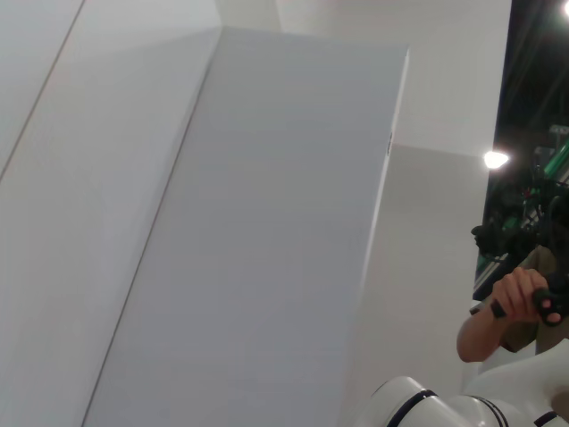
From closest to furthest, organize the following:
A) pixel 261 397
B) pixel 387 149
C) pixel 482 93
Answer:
pixel 261 397 → pixel 387 149 → pixel 482 93

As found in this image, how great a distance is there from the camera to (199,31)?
1.069 metres

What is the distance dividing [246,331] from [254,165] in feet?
1.023

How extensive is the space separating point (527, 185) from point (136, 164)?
98.9 cm

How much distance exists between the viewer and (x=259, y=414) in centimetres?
85.2

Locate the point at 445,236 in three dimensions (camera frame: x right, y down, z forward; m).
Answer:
(0.595, 0.085, 2.030)

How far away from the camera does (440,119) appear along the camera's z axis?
2.219 metres

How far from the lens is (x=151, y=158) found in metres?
0.954

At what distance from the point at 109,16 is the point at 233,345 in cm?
53.7

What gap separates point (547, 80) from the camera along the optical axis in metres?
4.574

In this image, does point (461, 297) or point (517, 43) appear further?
point (517, 43)

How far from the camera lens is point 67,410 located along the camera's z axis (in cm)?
82.1

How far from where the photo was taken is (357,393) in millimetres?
1845

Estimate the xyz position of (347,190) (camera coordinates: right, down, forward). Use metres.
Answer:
(0.113, -0.041, 0.983)

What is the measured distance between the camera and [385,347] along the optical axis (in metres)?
1.898

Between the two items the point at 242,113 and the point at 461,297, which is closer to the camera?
the point at 242,113

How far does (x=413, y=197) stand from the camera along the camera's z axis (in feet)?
6.907

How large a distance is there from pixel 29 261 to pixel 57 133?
0.167m

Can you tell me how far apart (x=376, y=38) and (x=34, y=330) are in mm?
2066

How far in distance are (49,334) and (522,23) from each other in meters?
4.292

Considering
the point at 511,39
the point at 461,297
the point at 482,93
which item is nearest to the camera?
the point at 461,297

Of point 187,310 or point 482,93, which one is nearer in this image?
point 187,310

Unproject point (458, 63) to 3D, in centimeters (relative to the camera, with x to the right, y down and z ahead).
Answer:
(72.9, -62.7, 230.8)
